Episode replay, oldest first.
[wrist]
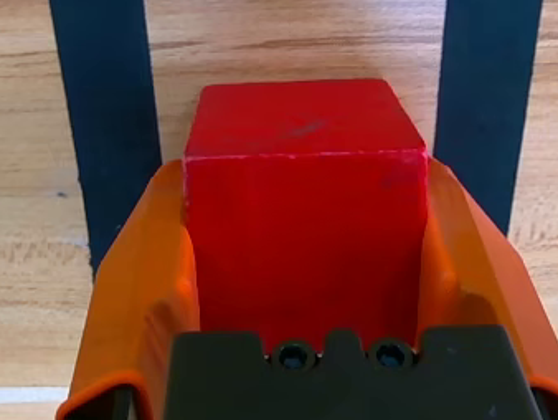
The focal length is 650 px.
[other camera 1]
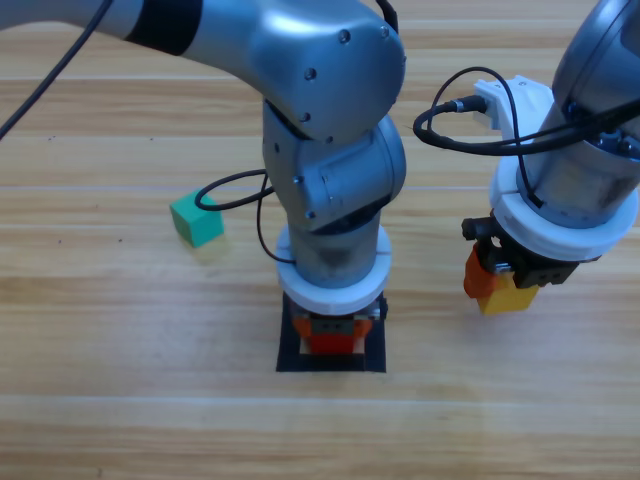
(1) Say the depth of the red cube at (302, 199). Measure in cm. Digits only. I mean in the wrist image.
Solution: 11.0
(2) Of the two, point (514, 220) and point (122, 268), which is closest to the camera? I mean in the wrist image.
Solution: point (122, 268)
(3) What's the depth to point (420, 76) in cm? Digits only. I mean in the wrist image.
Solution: 13.9
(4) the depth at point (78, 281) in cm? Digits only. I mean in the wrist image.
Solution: 16.5
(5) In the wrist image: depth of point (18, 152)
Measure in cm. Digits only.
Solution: 14.7
